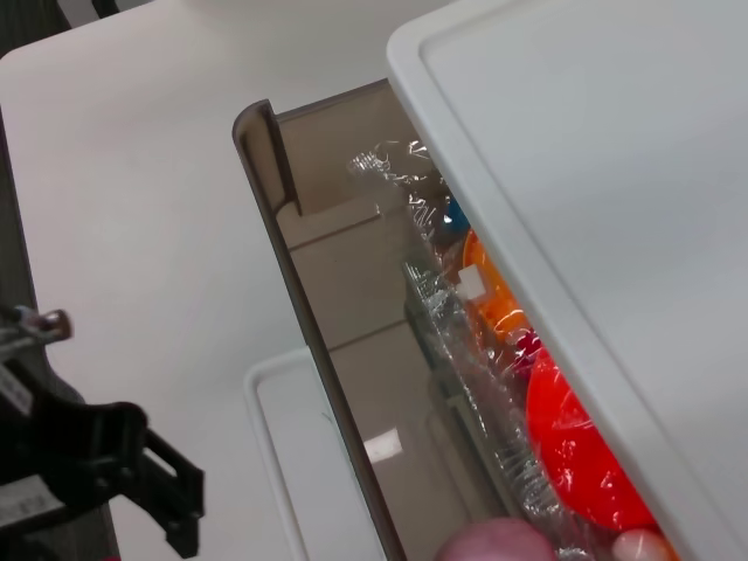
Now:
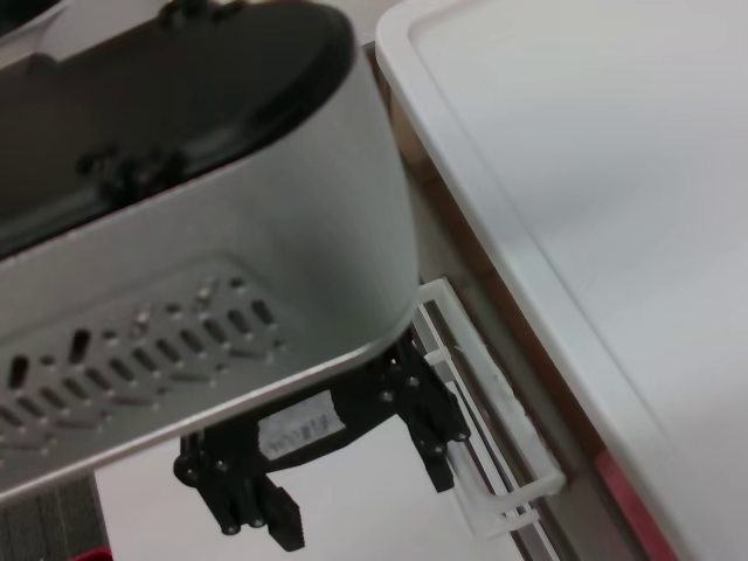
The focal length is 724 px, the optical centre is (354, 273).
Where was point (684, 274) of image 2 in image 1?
[695, 291]
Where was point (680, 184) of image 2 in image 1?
[690, 201]
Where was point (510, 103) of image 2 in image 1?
[519, 120]
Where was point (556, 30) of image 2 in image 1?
[566, 48]
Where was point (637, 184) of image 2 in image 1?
[647, 201]
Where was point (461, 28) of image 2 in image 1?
[470, 46]
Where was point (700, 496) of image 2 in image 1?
[712, 514]
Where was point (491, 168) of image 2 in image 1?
[501, 185]
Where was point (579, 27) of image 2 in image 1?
[588, 45]
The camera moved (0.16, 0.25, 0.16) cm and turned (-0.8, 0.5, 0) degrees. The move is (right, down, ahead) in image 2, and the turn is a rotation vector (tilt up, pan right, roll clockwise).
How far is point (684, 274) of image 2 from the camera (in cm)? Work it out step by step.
Same point in image 1: (695, 291)
Lens distortion: small
Corrected for the turn = (695, 291) rotated by (0.8, -0.5, 0) degrees = (687, 281)
Parallax in y = 281 - 274 = 7 px, too small to triangulate
Depth by eye ≈ 25.9 cm
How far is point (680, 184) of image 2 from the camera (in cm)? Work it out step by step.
Same point in image 1: (690, 201)
Lens distortion: small
Corrected for the turn = (690, 201) rotated by (0.8, -0.5, 0) degrees = (683, 191)
Parallax in y = 191 - 184 = 7 px, too small to triangulate
Depth by eye ≈ 27.5 cm
